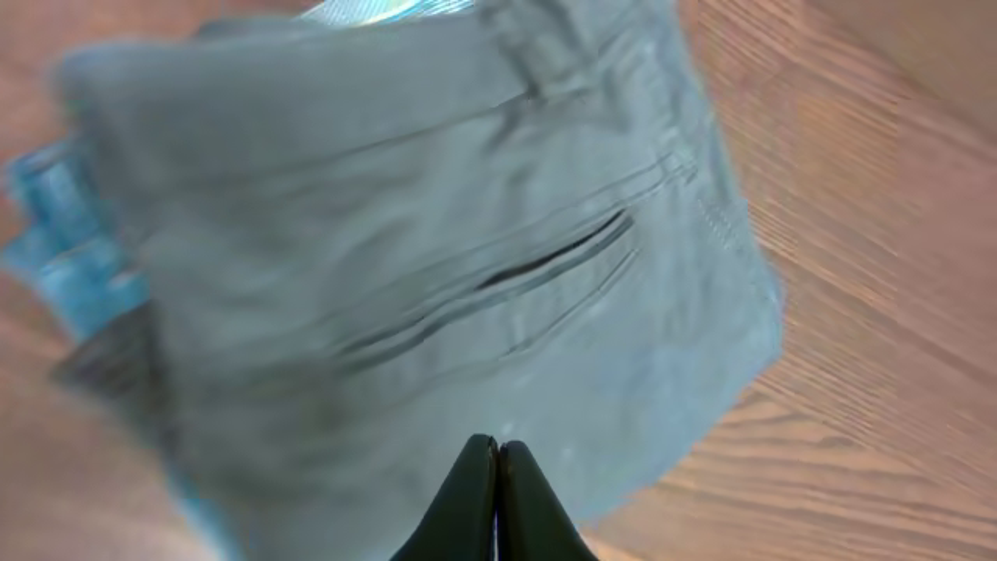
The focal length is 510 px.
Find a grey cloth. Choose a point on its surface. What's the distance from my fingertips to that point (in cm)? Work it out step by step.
Where the fingertips would meet: at (495, 461), depth ≈ 9.5 cm
Grey cloth: at (430, 212), depth ≈ 27.3 cm
Ahead = object depth - fingertip depth = 27.3 - 9.5 = 17.8 cm
Right of the fingertips ≈ -3.7 cm
Down from the fingertips ≈ -7.1 cm
Total distance = sqrt(ahead^2 + right^2 + down^2) = sqrt(17.8^2 + (-3.7)^2 + (-7.1)^2) = 19.5 cm
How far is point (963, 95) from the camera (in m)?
0.355
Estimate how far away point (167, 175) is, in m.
0.240
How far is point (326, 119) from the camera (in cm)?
25.7
